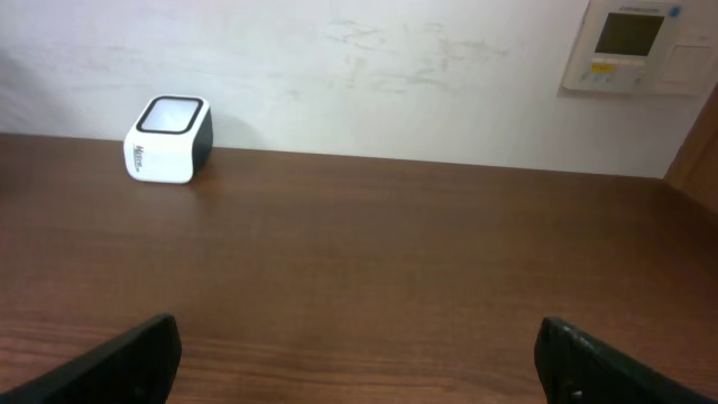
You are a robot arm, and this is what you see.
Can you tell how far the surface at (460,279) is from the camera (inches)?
14.6
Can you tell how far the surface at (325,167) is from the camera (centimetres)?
58.4
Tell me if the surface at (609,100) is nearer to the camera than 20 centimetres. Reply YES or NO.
NO
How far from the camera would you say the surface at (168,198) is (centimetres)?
46.3
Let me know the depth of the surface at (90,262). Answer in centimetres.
35.0
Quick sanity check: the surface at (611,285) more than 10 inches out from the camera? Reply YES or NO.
YES
